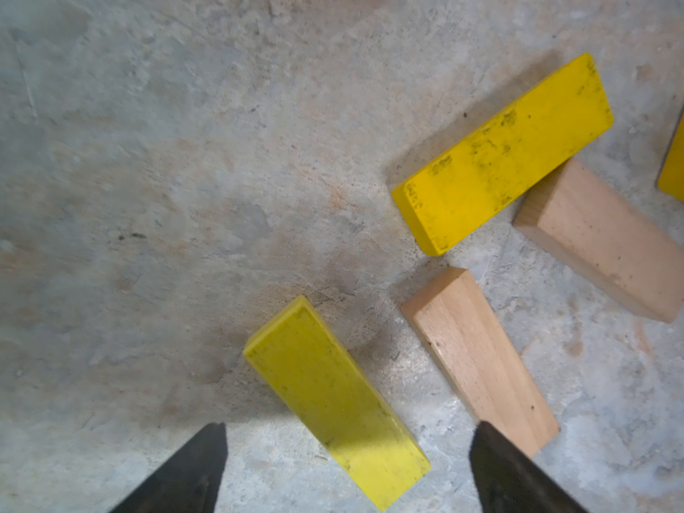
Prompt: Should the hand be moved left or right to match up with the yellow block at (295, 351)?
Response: left

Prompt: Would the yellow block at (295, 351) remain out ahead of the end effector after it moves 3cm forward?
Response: no

